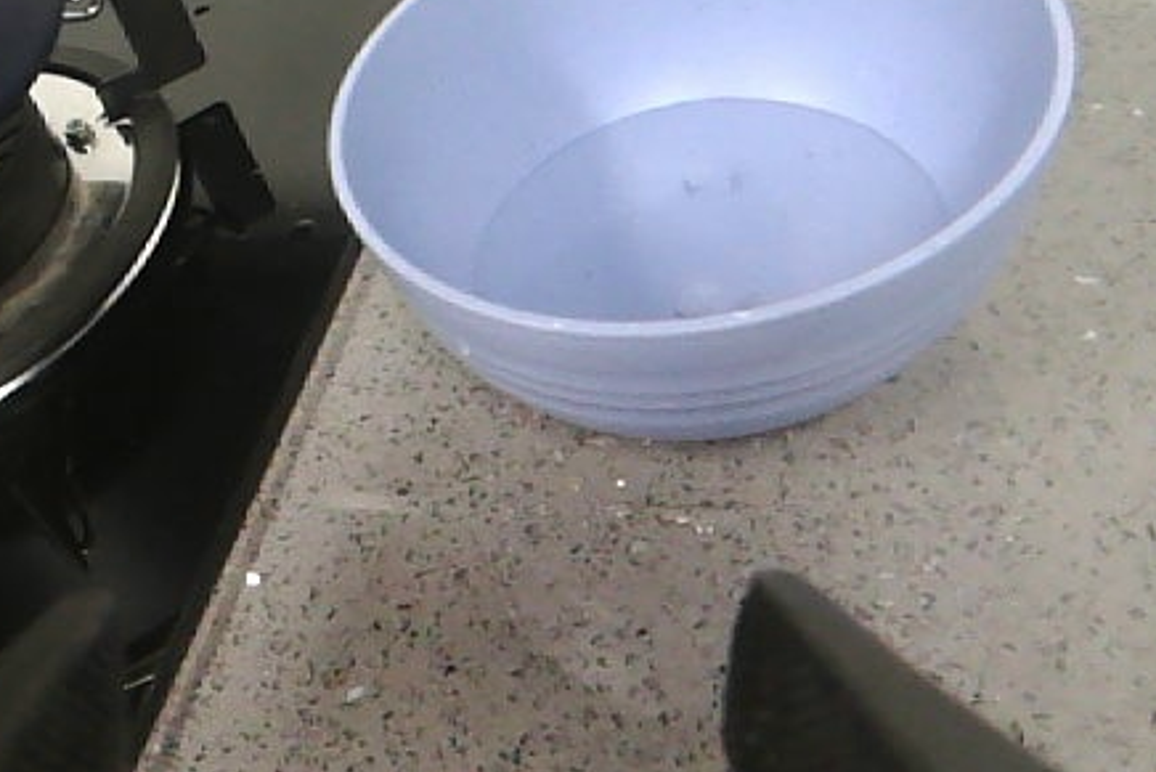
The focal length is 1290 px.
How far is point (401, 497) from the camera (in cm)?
30.0
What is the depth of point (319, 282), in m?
0.352
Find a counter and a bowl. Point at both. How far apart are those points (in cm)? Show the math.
Counter: at (640, 590), depth ≈ 26.8 cm
Bowl: at (706, 155), depth ≈ 33.0 cm
Gap across the image ≈ 10.1 cm
Depth gap = 33.0 − 26.8 = 6.2 cm
Straight-line distance = √(gap across the image² + depth gap²) = √(10.1² + 6.2²) = 11.9 cm
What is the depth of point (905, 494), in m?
0.268
